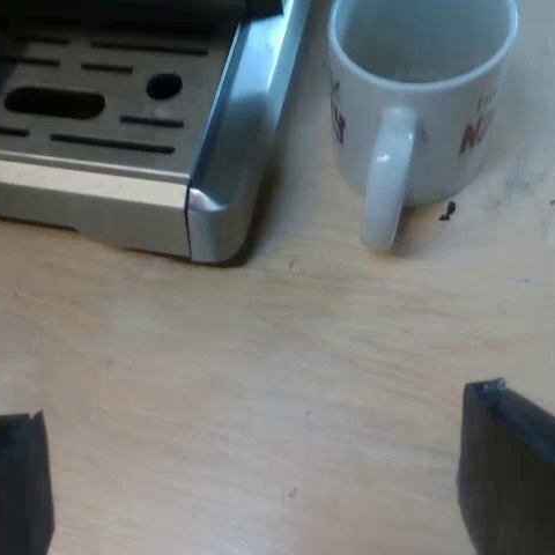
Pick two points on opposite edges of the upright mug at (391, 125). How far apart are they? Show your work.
True size ≈ 7.6 cm
Opposite edges: (332, 125), (490, 125)
Apparent size = 490 - 332 = 158 px
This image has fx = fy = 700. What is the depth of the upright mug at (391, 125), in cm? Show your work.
Distance from the camera = focal length · true size / apparent size = 700 · 7.6 / 158 = 33.7 cm
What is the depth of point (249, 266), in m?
0.381
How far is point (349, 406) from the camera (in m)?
0.340
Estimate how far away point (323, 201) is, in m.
0.393
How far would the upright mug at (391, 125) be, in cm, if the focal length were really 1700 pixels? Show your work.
Distance from the camera = focal length · true size / apparent size = 1700 · 7.6 / 158 = 81.8 cm
